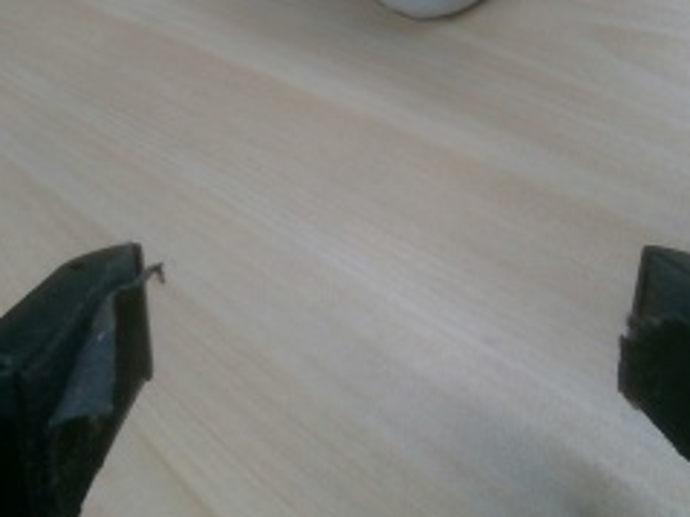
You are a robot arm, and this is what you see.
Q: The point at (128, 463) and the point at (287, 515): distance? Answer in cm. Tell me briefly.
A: The point at (128, 463) and the point at (287, 515) are 5 centimeters apart.
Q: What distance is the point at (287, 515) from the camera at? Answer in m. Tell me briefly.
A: Relative to the camera, the point at (287, 515) sits at a depth of 0.15 meters.
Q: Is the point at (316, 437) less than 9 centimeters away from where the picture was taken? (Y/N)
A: N.
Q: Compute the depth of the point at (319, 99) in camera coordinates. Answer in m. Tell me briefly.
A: From where the picture was taken, the point at (319, 99) is about 0.22 meters away.
